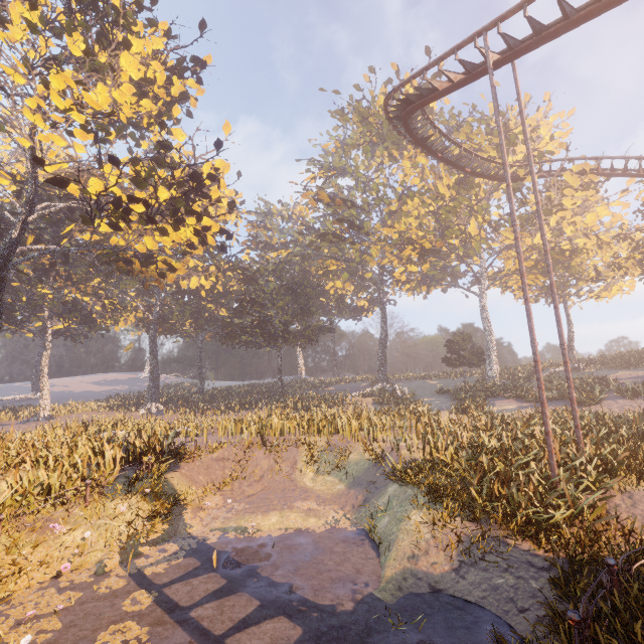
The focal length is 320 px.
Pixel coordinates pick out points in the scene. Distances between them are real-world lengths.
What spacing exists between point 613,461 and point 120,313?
45805mm

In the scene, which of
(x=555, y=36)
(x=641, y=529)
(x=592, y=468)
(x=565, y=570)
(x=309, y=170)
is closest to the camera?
(x=565, y=570)

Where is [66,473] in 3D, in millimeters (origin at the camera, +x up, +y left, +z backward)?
(-5309, 8943, -11289)

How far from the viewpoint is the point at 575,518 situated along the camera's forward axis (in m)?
8.22

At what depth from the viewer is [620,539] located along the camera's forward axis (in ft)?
23.0

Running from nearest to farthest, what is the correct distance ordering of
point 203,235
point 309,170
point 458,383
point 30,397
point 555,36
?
point 555,36 → point 203,235 → point 458,383 → point 309,170 → point 30,397

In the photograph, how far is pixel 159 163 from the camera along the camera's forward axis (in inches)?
810

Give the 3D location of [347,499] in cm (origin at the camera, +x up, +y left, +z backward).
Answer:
(-657, -95, -1191)

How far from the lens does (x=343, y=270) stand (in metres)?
60.2

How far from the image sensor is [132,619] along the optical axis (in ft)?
21.0

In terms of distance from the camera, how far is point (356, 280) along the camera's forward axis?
55125mm

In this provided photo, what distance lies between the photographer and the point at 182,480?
40.3 feet

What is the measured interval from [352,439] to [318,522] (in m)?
6.06

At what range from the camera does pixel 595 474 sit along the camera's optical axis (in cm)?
987

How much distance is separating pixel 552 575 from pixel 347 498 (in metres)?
6.87

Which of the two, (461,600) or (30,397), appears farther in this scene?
(30,397)

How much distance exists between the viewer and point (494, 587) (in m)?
6.73

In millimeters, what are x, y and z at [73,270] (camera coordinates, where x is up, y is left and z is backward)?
(5809, 27803, -36094)

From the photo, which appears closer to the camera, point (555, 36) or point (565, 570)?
point (565, 570)

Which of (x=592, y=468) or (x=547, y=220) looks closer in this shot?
(x=592, y=468)

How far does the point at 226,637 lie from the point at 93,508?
659 cm

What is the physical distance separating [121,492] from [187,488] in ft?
7.09

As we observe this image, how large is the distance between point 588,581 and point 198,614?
25.2 ft
